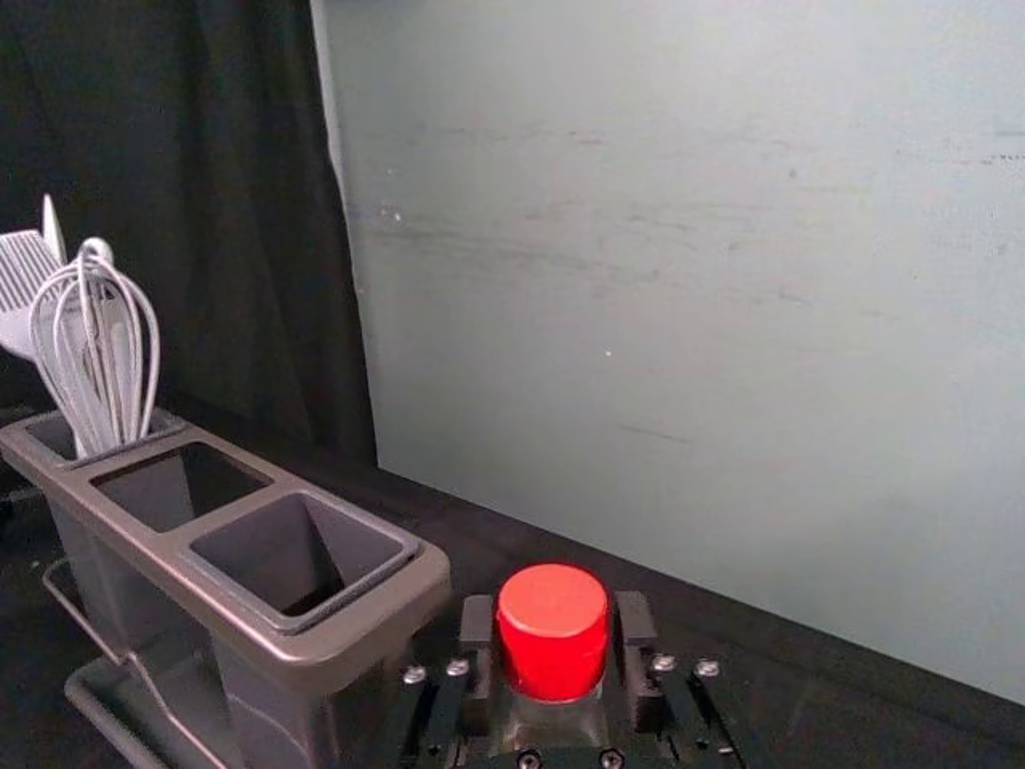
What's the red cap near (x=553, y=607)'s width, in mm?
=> about 25 millimetres
